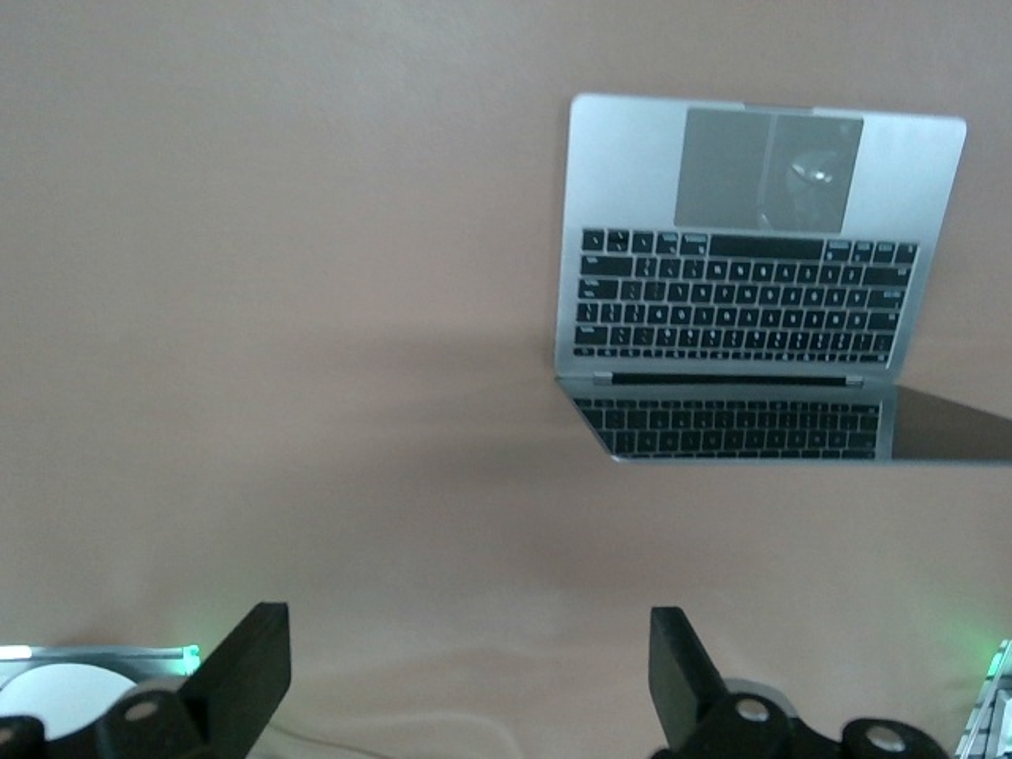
Check the length of the keyboard at 666,293.
Options: 27.1 centimeters | 52.6 centimeters
-> 27.1 centimeters
Is the keyboard at 666,293 small enough across to fit a 7 centimeters opening?
Options: Yes | No
-> No
The keyboard at 666,293 — depth?
Options: 100.7 centimeters | 48.0 centimeters | 22.9 centimeters
-> 48.0 centimeters
